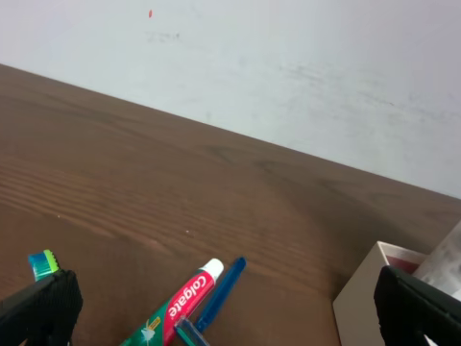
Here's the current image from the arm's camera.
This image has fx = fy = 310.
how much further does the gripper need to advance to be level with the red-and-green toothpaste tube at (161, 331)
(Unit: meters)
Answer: 0.088 meters
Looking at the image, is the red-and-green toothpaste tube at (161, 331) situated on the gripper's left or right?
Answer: left
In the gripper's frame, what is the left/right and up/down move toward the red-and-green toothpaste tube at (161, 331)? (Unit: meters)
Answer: left: 0.044 meters, down: 0.138 meters
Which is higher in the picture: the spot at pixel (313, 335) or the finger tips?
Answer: the finger tips
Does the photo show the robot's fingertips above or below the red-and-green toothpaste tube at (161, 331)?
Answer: above
